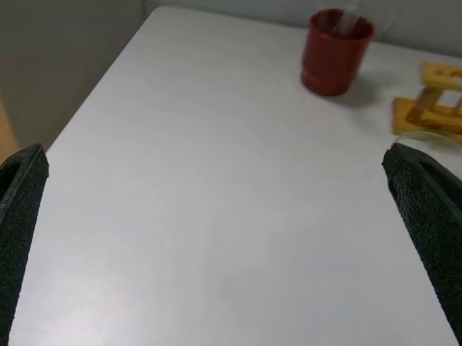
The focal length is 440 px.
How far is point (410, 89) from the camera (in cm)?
60.4
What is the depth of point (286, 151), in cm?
52.0
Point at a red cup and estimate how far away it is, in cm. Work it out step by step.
Location: (334, 53)
Endpoints: (305, 44), (360, 62)
Apparent size = √((360 − 305)² + (62 − 44)²) = 58 px
Physical size ≈ 7.3 cm
Depth = focal length × physical size / apparent size = 440 × 7.3 / 58 = 55.4 cm
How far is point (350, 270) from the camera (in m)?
0.41
